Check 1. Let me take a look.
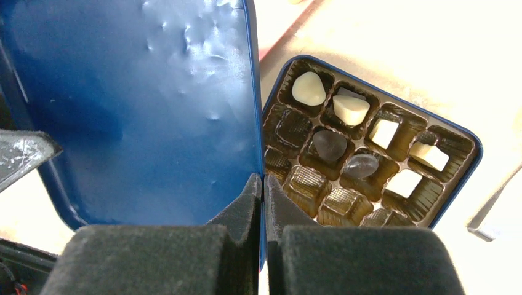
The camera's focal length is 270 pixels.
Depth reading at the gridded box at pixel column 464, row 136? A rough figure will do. 22 centimetres.
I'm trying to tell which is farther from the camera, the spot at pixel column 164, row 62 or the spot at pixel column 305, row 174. The spot at pixel column 305, row 174.
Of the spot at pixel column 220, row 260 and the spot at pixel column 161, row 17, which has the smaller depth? The spot at pixel column 220, row 260.
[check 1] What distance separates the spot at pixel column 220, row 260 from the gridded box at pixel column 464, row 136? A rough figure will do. 25 centimetres.
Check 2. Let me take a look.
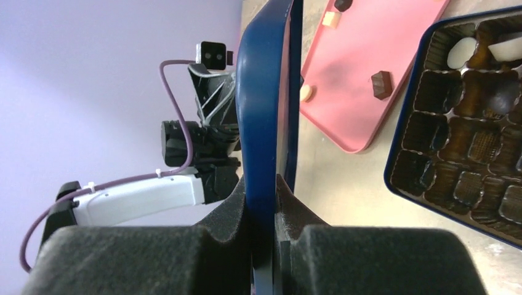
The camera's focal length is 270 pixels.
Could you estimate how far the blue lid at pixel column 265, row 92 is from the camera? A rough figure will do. 8 centimetres.
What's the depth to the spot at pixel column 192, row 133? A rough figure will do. 40 centimetres.
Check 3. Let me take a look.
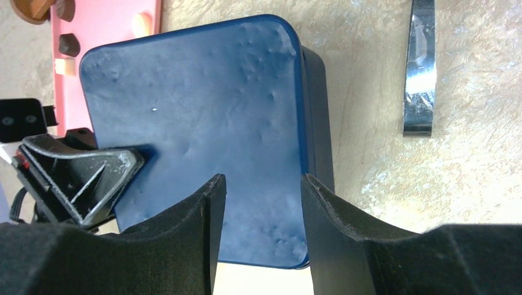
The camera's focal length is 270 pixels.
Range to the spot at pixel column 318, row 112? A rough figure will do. 21 centimetres.
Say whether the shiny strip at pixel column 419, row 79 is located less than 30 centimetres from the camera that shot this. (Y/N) Y.
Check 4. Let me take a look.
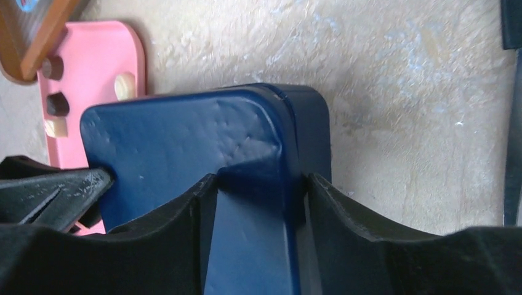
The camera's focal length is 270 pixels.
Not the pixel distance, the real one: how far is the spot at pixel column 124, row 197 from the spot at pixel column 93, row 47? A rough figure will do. 20 centimetres.
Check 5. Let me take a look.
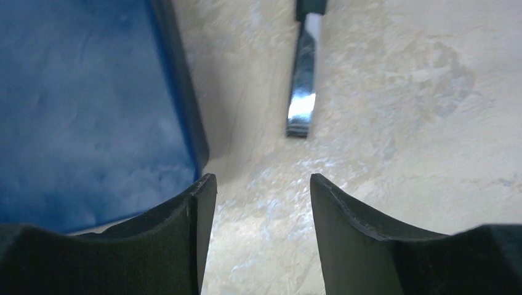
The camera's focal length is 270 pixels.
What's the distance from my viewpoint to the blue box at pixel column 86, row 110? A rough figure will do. 18 centimetres.
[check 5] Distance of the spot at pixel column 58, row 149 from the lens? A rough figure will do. 19 centimetres.
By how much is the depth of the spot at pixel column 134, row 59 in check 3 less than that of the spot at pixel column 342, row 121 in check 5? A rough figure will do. 6 centimetres.
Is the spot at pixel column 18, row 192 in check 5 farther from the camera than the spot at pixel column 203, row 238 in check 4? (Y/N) Y.
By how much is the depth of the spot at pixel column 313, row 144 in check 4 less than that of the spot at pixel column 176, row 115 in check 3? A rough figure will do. 5 centimetres.
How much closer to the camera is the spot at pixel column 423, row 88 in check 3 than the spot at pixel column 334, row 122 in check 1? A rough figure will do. 6 centimetres.
